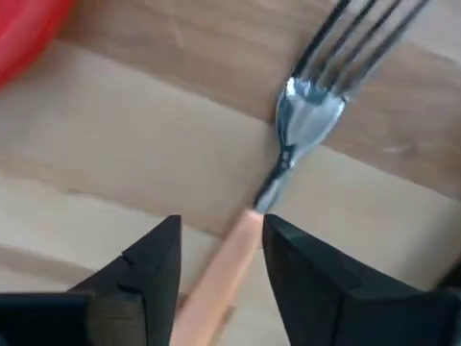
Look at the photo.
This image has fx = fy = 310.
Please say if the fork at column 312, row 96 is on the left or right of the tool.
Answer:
Right
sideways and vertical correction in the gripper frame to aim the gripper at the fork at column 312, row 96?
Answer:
3.2 centimetres to the right / 4.2 centimetres up
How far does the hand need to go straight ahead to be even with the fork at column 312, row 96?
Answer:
2.2 centimetres
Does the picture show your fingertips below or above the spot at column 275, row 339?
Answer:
Above
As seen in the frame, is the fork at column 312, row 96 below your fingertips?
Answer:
No
